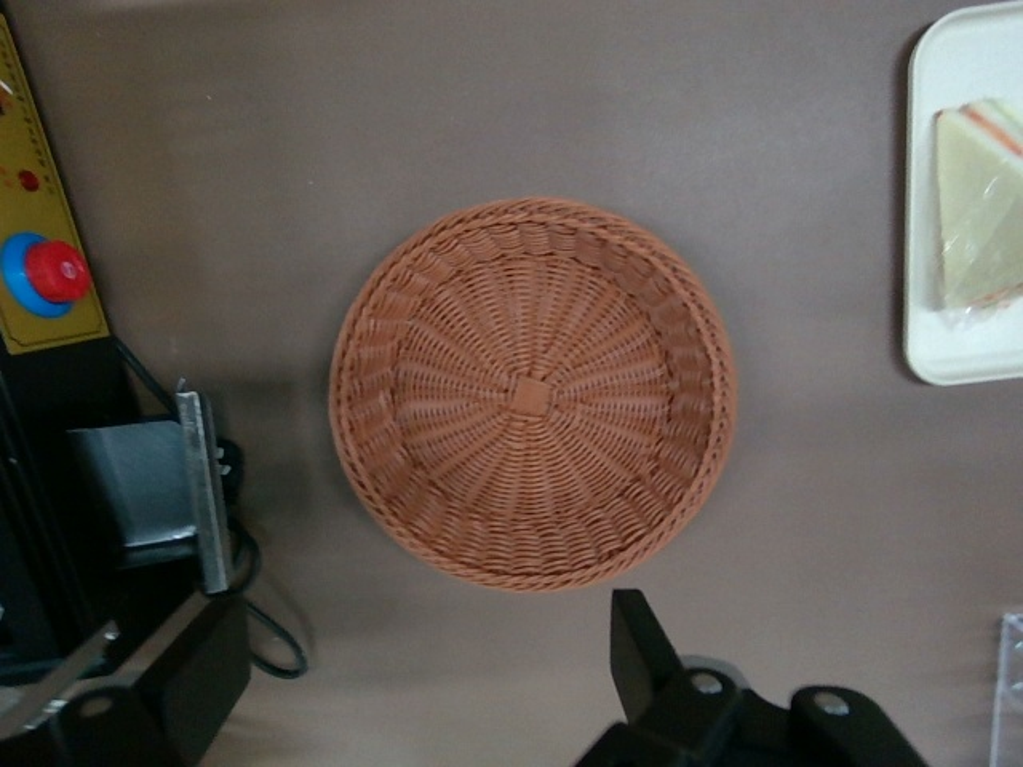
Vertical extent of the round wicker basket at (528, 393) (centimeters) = 6
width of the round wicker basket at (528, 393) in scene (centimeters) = 29
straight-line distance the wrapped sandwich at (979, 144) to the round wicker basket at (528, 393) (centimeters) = 38
